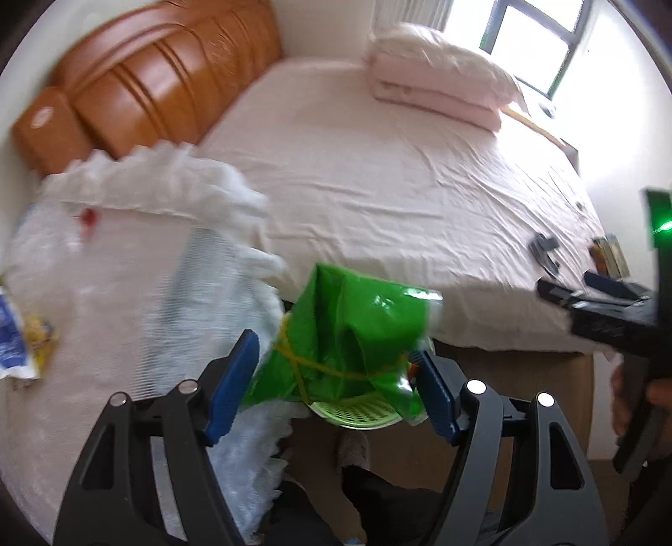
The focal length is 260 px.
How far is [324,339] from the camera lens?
0.088 m

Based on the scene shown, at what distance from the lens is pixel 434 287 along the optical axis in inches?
21.42

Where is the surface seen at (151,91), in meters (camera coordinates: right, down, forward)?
(-0.490, -0.496, 0.438)

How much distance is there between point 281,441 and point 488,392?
3.113 feet

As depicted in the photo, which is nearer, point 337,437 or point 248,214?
point 248,214

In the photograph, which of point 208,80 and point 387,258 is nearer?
point 387,258

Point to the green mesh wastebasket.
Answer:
[357, 414]

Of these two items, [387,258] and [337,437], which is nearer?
[387,258]

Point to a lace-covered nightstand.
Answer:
[105,273]

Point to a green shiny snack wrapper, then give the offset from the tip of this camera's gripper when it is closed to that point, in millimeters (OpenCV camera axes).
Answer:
[349,336], offset (6, -15, -50)

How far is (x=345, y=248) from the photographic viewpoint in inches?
22.71

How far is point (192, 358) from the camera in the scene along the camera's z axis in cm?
19.5

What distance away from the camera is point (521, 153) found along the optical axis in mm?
898

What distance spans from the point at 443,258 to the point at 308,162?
45.8 centimetres

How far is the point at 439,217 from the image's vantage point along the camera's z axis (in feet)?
2.117

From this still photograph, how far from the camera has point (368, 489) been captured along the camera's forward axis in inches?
18.97

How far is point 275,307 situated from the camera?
417 millimetres

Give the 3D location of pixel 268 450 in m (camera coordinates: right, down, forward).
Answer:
(-0.146, 0.411, 0.484)

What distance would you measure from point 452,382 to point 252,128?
0.944 m

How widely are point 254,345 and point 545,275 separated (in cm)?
83.7

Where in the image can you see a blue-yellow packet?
[16,336]
